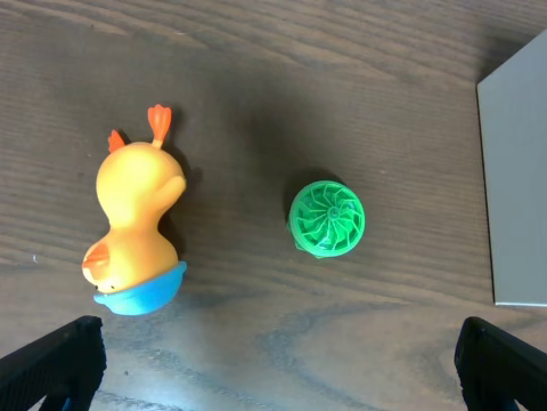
Q: what is distance of the spot at pixel (217,246) to the camera
Round it. Tell me briefly.
A: Looks like 26 cm.
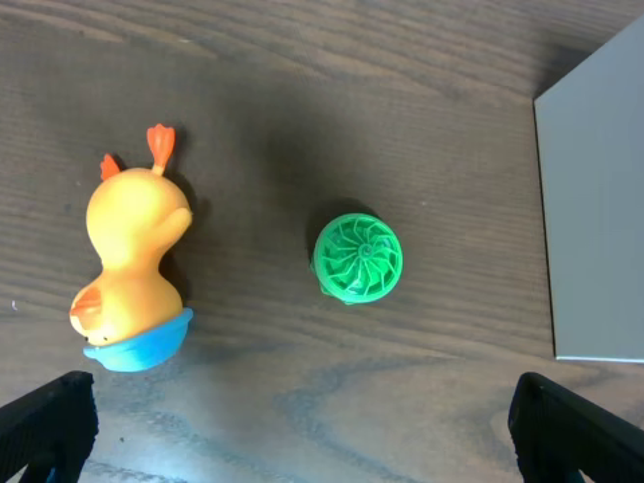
Q: what is distance of the spot at pixel (482,192) to the camera
Round it. Tell me briefly.
A: Looks like 30 cm.
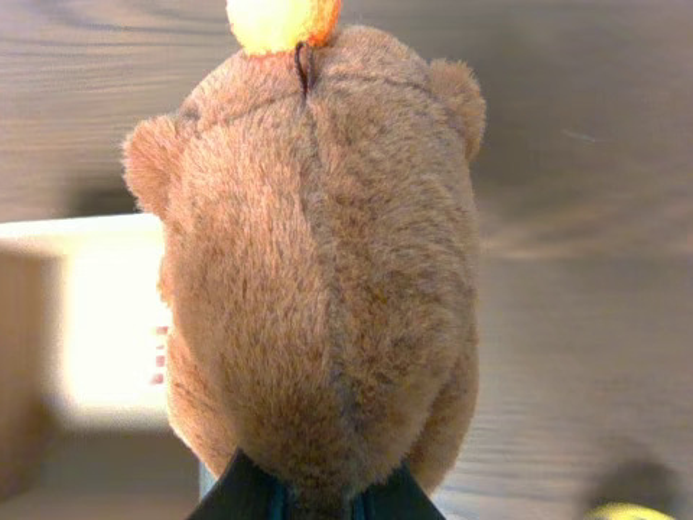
Q: what is distance of the spot at pixel (352,174) to the camera
Round it. Tell me briefly.
A: Looks like 7 cm.
